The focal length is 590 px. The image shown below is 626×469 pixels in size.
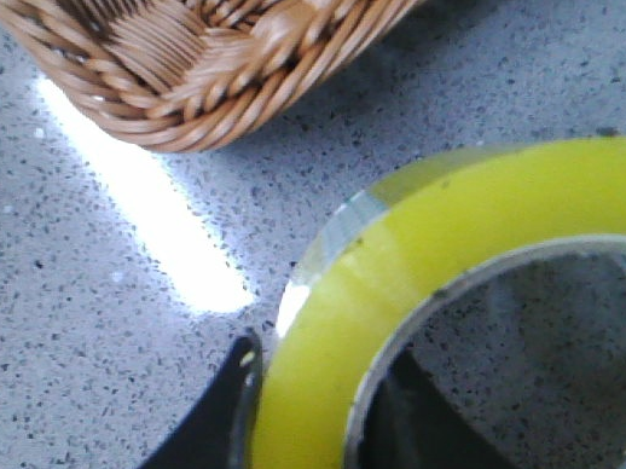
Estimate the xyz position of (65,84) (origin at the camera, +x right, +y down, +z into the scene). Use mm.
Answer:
(-58, -35, 137)

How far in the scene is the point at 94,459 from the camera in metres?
0.204

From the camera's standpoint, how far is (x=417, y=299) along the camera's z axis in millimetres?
85

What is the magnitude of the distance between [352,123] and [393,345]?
0.414 feet

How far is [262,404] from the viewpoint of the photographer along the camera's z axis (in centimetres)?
9.0

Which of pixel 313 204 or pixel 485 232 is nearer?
pixel 485 232

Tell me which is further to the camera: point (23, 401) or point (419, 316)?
point (23, 401)

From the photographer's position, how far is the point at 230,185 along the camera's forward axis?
203 mm

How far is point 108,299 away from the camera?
20.4 cm

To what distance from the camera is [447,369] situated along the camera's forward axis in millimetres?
200

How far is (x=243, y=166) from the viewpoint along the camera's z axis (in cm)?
20.2

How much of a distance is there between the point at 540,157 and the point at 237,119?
0.073 m

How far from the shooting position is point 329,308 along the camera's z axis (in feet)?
0.285

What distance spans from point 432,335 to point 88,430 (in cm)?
12.1

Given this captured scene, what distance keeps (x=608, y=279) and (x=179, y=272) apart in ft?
0.465

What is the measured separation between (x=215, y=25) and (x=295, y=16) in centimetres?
4.9

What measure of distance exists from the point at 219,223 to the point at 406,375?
0.120 metres

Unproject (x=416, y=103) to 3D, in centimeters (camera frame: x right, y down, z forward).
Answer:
(3.5, -4.4, 20.0)

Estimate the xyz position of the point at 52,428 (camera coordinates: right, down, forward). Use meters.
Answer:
(-0.089, 0.066, 0.204)

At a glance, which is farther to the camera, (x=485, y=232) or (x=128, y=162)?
(x=128, y=162)

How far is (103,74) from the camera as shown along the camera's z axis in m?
0.138
